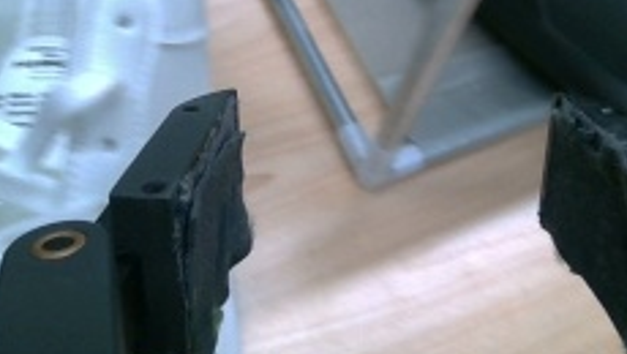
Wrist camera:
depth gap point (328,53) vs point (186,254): 19.5cm.
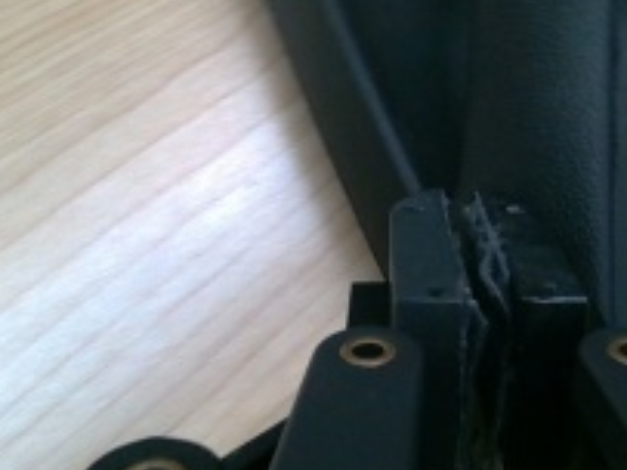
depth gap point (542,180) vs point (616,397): 3.4cm.
